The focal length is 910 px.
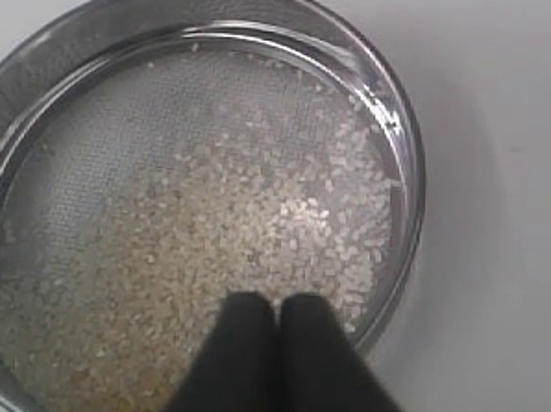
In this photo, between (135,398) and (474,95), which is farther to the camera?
(474,95)

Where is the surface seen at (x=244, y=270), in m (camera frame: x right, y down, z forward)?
(-0.013, 0.028, 0.398)

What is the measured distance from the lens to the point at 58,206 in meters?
0.42

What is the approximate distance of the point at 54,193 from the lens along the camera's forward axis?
16.77 inches

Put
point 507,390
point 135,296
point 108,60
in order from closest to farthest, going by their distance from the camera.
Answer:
point 507,390 < point 135,296 < point 108,60

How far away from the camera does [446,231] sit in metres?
0.39

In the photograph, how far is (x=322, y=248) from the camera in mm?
397

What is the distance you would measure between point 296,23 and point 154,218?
4.37 inches

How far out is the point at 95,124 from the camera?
1.438 ft

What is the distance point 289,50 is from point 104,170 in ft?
0.34

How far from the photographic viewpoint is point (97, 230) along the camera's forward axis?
41.5 cm

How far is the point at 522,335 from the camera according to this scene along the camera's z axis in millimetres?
372

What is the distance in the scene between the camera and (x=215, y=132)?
16.84 inches

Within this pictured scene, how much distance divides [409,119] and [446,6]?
0.316 feet

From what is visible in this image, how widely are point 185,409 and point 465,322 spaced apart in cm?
29.5

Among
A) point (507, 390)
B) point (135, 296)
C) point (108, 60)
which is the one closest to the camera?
point (507, 390)

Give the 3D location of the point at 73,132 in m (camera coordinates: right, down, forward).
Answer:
(-0.098, -0.036, 0.438)

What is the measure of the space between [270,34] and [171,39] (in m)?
0.05

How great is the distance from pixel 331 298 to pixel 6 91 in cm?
17.3

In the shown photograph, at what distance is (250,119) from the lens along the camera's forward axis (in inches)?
16.85

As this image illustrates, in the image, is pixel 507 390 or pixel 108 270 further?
pixel 108 270

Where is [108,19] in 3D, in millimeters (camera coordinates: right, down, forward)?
(-79, -88, 421)

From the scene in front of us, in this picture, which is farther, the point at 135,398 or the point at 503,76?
the point at 503,76
